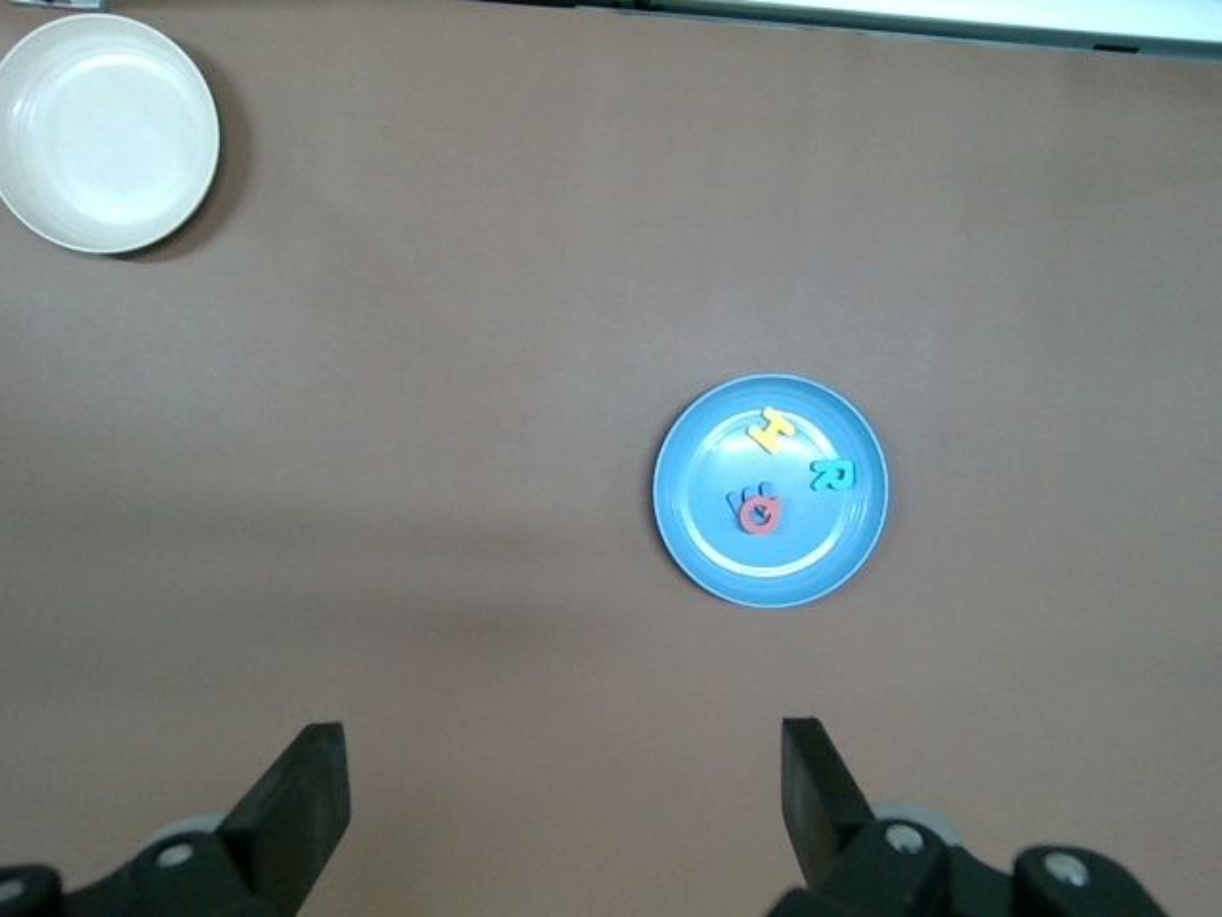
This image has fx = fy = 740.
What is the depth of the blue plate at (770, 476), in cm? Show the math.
True size ~ 19.8 cm
Edge pixels: (653, 490), (886, 490)
Apparent size = 886 - 653 = 233 px
Depth = focal length * true size / apparent size = 740 * 19.8 / 233 = 62.9 cm
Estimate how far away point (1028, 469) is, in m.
0.643
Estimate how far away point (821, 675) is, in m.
0.650
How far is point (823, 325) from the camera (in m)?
0.642
